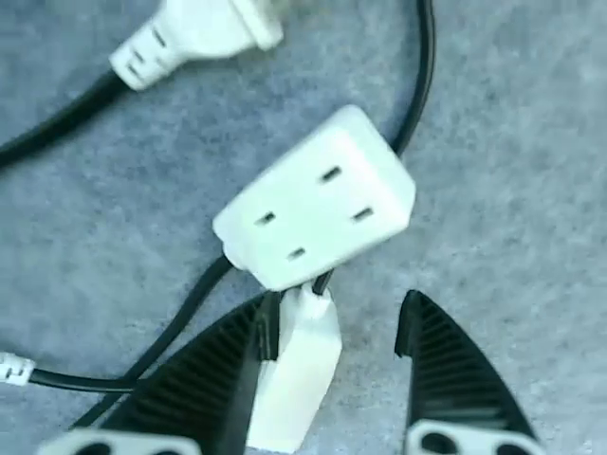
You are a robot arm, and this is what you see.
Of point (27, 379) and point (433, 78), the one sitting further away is point (27, 379).
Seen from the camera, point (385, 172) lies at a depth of 3.6 inches.
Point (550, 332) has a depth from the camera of 6.2 inches.
